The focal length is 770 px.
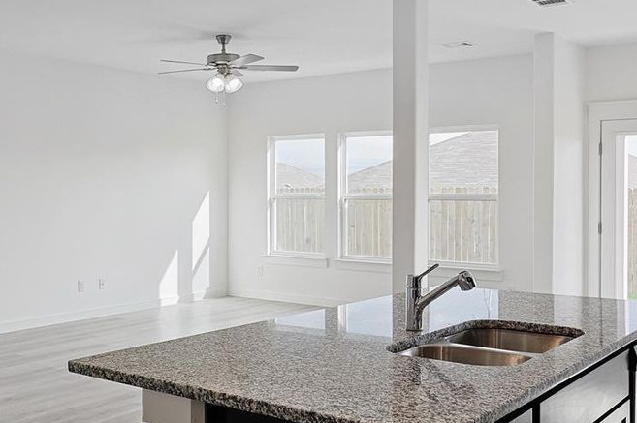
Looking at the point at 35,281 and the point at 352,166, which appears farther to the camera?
the point at 352,166

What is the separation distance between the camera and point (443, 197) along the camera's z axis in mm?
8077

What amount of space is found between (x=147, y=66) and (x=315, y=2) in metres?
3.16

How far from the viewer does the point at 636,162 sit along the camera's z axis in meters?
6.94

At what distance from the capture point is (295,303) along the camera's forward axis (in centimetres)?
902

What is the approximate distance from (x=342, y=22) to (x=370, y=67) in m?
2.29

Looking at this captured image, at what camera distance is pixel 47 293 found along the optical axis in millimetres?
7450

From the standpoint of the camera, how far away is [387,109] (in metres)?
8.33

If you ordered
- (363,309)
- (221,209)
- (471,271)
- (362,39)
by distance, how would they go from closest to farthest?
(363,309) < (362,39) < (471,271) < (221,209)

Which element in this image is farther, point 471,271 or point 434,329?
point 471,271

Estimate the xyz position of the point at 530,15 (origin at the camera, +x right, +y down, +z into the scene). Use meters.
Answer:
(1.58, -1.46, 5.79)

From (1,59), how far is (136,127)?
172 cm

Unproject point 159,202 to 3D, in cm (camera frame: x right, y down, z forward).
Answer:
(-180, -10, 863)

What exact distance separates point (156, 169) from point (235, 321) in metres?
2.05

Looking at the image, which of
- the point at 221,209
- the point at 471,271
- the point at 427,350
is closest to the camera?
the point at 427,350

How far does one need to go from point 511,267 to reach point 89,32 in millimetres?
4487

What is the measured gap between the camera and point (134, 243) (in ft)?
27.4

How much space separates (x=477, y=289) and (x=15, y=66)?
5.28m

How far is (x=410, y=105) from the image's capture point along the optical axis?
4587mm

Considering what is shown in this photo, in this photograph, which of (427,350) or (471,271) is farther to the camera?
(471,271)

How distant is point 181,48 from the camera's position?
6958 mm

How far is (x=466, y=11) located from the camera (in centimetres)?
559

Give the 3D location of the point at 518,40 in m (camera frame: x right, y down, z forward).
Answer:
(1.72, -1.48, 6.72)
